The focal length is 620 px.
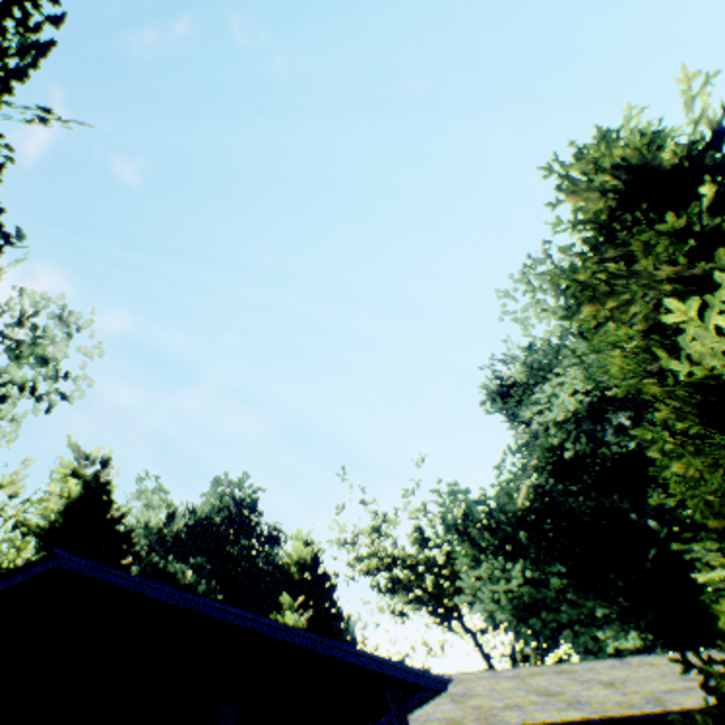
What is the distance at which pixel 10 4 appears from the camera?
42.3 feet

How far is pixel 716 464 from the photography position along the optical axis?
30.3ft

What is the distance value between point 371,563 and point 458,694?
3600 centimetres

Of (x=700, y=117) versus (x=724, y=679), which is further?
(x=700, y=117)

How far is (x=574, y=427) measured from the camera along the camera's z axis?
1256 inches

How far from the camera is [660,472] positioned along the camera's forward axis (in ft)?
31.5

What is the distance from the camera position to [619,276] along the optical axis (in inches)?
411

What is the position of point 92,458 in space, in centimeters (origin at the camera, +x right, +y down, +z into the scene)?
(-1859, 660, 3984)

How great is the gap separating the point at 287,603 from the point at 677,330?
37.2 metres

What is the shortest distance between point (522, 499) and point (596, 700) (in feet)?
54.1

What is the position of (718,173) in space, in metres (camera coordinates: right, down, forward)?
(5.56, -3.02, 10.99)

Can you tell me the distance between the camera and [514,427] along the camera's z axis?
4060cm

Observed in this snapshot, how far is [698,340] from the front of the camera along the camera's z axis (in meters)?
9.50

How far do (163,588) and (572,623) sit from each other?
1365 inches

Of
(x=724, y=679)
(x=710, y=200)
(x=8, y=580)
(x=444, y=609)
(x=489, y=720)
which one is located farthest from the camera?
(x=444, y=609)

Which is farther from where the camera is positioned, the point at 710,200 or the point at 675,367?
the point at 710,200

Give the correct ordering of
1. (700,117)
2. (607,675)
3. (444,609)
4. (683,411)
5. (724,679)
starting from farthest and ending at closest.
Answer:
(444,609) → (607,675) → (700,117) → (683,411) → (724,679)

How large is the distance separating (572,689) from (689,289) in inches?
540

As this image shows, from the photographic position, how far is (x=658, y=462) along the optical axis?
9.63 metres

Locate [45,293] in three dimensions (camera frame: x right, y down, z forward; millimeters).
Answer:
(-13449, -2866, 24414)

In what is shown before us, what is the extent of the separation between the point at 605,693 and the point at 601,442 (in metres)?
14.7

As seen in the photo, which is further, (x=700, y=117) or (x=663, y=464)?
(x=700, y=117)

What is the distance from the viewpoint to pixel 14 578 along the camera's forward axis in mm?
8610
